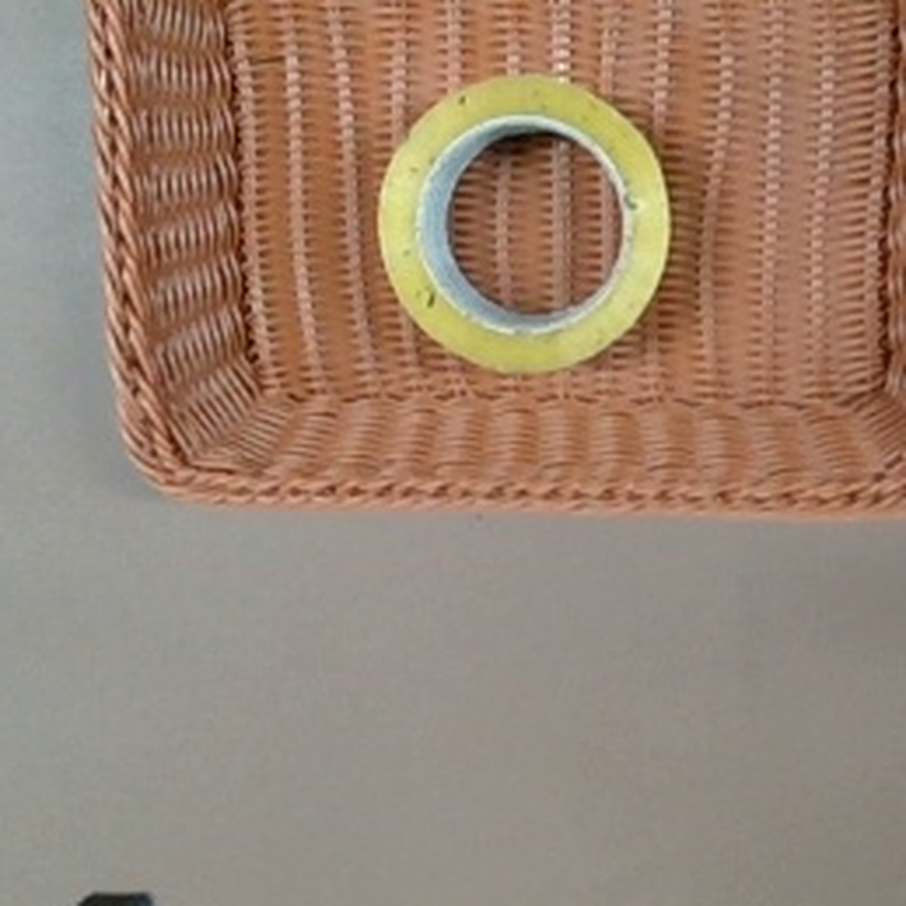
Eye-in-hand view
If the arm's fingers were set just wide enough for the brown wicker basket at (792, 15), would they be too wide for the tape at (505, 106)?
yes

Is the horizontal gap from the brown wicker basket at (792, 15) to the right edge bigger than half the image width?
no

